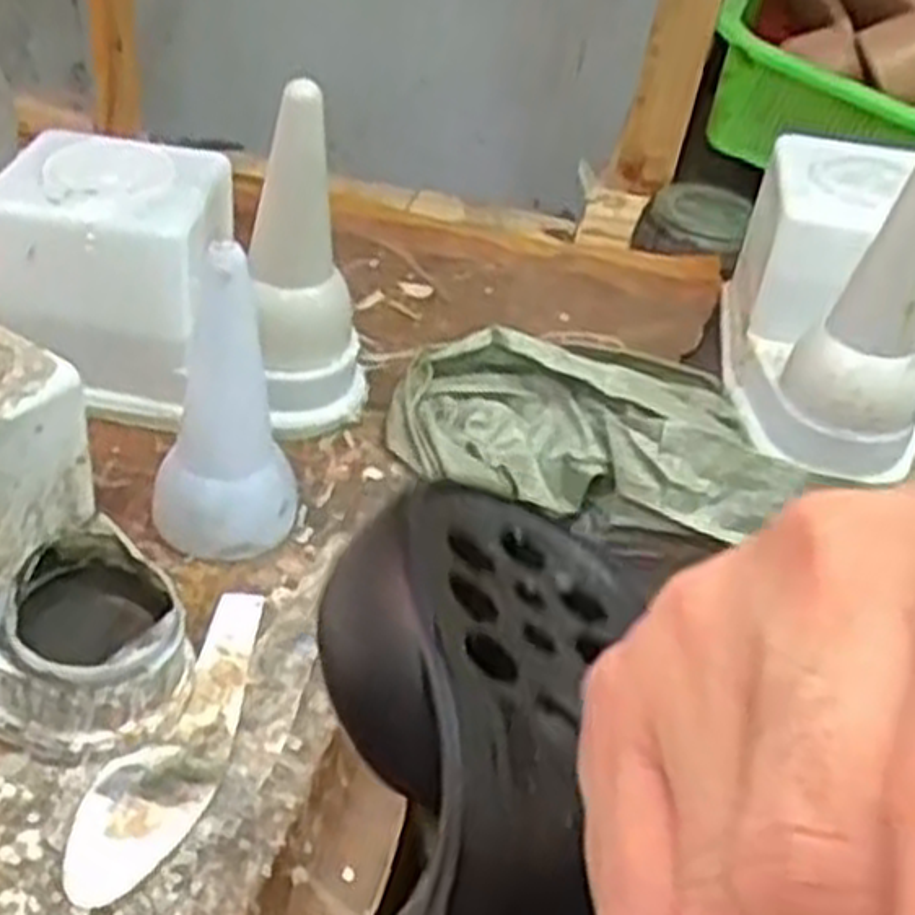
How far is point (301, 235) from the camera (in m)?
0.604
